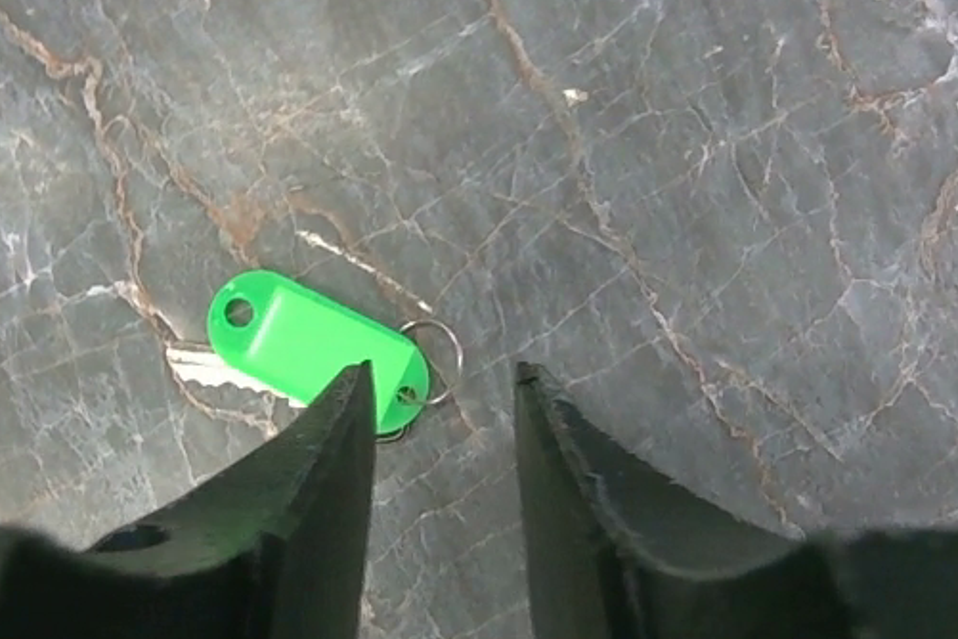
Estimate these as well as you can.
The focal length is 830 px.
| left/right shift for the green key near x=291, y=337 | Left 3 centimetres |
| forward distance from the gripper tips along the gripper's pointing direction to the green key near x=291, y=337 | 2 centimetres |
